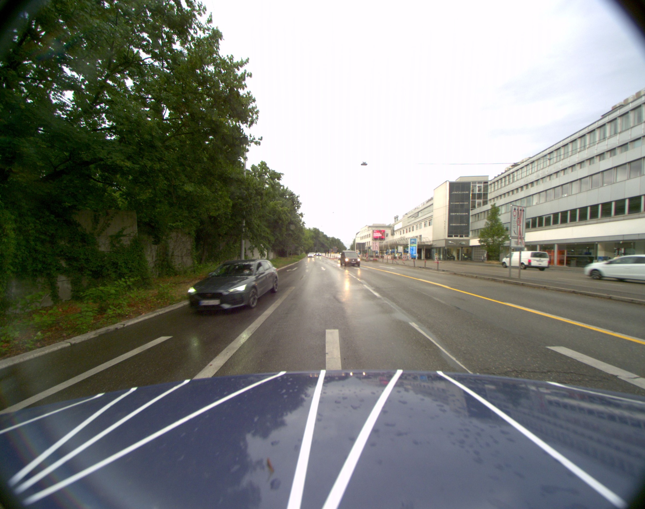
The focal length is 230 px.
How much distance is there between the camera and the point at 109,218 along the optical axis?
8.36m

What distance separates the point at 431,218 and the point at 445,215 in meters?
9.94

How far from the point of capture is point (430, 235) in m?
65.2

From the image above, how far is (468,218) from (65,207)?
62926 millimetres

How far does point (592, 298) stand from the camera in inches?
284

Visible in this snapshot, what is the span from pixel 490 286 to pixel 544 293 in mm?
2102

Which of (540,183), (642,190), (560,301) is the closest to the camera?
(560,301)

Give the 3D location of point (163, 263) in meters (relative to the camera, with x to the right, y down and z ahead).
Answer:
(-8.81, 0.38, 12.49)

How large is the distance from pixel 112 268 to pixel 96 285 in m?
0.71

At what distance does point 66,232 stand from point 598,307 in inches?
638

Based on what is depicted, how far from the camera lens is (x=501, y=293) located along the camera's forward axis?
8.58 meters

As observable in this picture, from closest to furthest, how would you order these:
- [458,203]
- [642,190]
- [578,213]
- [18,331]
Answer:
1. [18,331]
2. [642,190]
3. [578,213]
4. [458,203]

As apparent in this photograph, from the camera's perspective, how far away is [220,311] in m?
5.94

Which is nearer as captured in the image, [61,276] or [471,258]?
[61,276]

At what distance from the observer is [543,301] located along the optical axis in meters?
7.34

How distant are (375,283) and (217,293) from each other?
8057 millimetres

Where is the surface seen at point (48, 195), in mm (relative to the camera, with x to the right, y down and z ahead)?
(-7423, -1650, 6106)

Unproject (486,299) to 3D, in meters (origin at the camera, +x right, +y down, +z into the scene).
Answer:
(5.50, 1.43, 7.64)

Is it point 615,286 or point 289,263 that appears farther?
point 289,263

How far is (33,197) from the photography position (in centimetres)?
628

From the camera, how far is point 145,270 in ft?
29.1

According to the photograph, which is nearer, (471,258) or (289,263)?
(289,263)

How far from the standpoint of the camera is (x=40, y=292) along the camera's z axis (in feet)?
22.0
